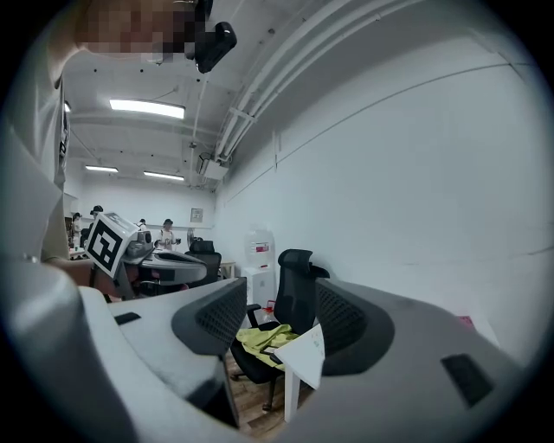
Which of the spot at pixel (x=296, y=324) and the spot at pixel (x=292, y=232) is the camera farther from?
the spot at pixel (x=292, y=232)
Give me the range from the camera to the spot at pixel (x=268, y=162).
1.76m
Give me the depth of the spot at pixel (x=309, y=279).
0.90m
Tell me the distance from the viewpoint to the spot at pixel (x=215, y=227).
4.82m
